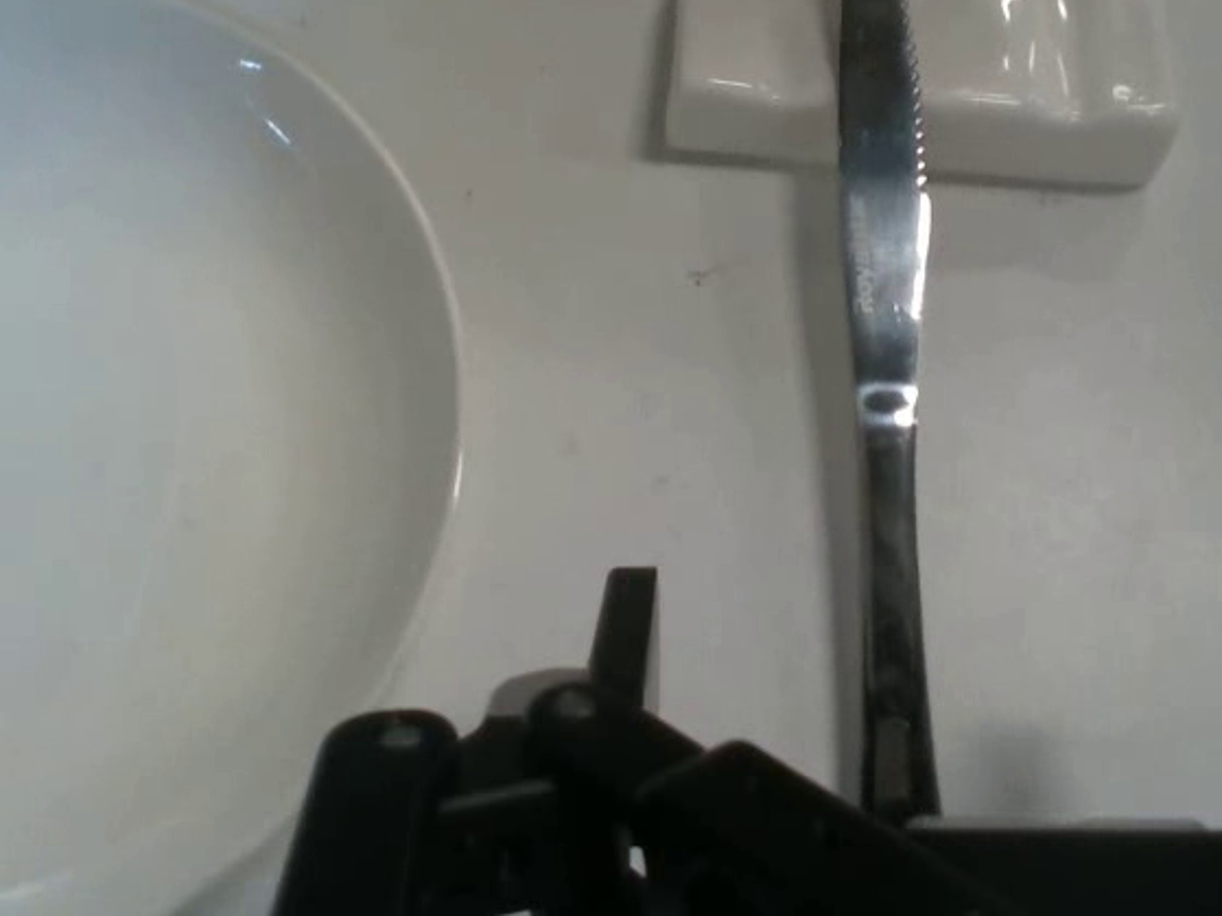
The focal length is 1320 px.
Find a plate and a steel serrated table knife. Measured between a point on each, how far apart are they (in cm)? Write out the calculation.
Plate: at (230, 455), depth ≈ 24.3 cm
Steel serrated table knife: at (886, 217), depth ≈ 25.2 cm
Difference in the image plane ≈ 12.9 cm
Depth difference = 25.2 - 24.3 = 0.9 cm
Straight-line distance = √(difference in the image plane² + depth difference²) = √(12.9² + 0.9²) = 12.9 cm
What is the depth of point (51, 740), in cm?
22.5
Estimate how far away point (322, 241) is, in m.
0.25
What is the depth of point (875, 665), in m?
0.24
